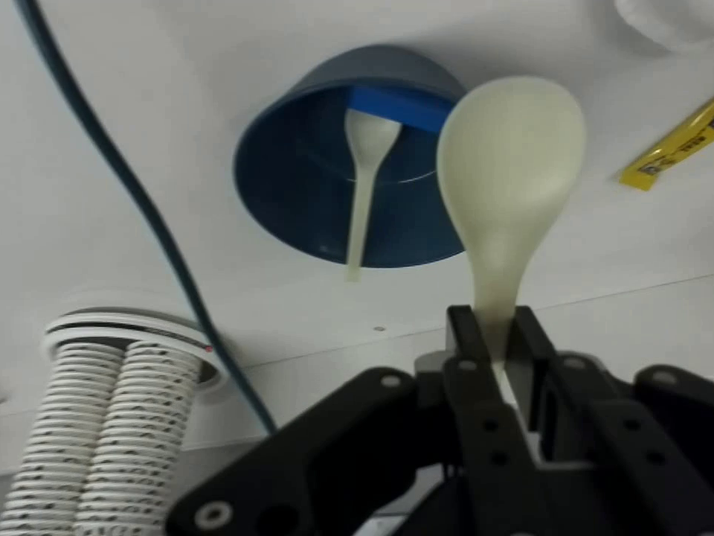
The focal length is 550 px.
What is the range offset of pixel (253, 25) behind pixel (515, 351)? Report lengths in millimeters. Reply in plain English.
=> How much farther pixel (253, 25) is than pixel (515, 351) from the camera: 163 mm.
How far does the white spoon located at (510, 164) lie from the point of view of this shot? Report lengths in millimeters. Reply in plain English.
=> The camera sees the white spoon located at (510, 164) at a depth of 167 mm.
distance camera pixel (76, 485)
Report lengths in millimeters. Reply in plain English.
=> Measured from the camera, pixel (76, 485) is 571 mm away.
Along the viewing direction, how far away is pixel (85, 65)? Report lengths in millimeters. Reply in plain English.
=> In this image, the depth of pixel (85, 65) is roughly 347 mm.
